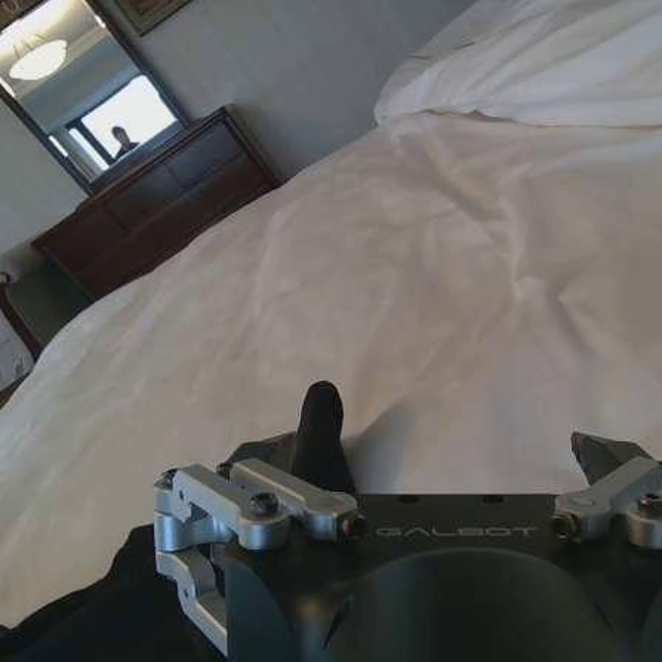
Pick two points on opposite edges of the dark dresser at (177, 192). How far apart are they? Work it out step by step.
Actual size ≈ 113.6 cm
Endpoints: (63, 268), (252, 144)
Size in the image = sqrt((252 - 63)^2 + (268 - 144)^2) = 226 px
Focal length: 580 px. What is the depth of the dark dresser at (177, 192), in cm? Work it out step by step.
Depth = focal length * actual size / size in the image = 580 * 113.6 / 226 = 291.5 cm
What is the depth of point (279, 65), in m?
3.182
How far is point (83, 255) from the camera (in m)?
2.882
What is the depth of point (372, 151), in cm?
107.8
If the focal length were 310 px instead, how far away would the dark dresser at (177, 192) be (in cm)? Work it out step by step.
Depth = focal length * actual size / size in the image = 310 * 113.6 / 226 = 155.8 cm
